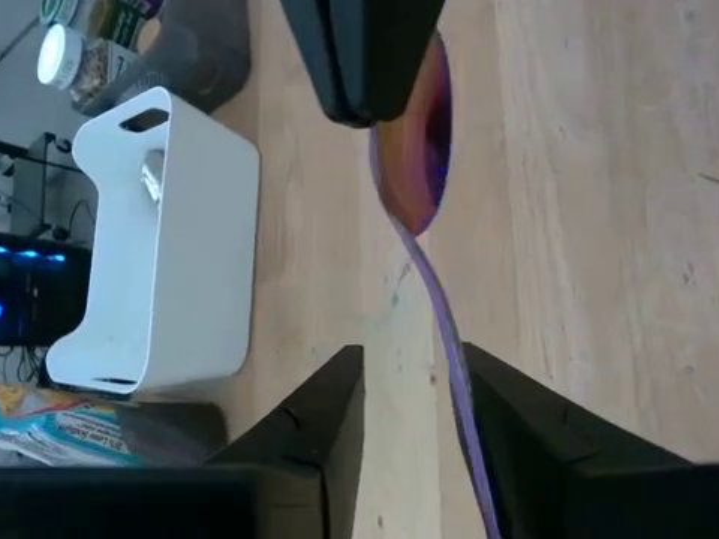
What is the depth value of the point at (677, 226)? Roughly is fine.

8 inches

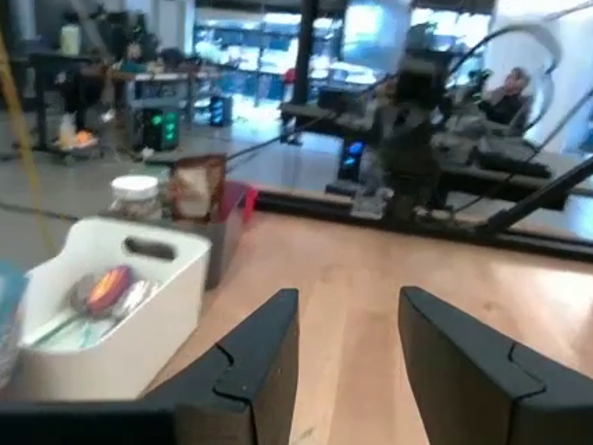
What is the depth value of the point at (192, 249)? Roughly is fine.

17 inches

